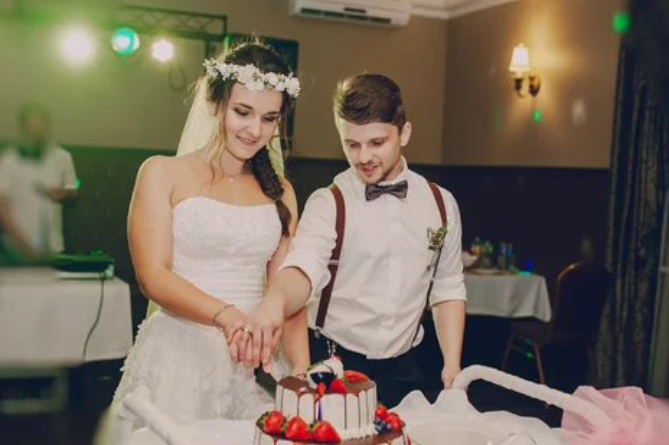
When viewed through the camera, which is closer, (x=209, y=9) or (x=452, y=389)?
(x=452, y=389)

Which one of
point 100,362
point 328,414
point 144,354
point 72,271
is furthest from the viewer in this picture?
point 100,362

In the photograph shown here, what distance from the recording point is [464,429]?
140 cm

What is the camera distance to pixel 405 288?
1.95 meters

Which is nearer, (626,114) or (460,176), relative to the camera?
(626,114)

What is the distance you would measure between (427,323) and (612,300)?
4.53ft

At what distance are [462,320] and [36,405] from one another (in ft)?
4.64

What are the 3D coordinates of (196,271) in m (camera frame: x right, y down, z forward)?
(-0.37, 0.13, 1.94)

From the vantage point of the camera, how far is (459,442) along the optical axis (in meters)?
1.33

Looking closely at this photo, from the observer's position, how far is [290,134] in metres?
6.14

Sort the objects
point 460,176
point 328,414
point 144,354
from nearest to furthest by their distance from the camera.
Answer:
point 328,414 < point 144,354 < point 460,176

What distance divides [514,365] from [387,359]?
3624 mm

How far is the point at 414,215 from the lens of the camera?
200cm

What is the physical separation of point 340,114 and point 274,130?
17 centimetres

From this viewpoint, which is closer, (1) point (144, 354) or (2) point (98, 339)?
(1) point (144, 354)

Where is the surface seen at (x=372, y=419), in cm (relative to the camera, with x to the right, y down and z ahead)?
(6, 33, 121)

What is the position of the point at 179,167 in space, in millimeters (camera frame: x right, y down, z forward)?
(-401, -142, 1875)

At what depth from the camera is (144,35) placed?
224 inches

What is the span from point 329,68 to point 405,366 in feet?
15.8

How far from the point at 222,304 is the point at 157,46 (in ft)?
14.2

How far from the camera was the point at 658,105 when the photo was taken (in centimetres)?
34

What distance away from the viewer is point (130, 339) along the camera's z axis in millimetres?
3689

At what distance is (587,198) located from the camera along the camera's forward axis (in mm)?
5238
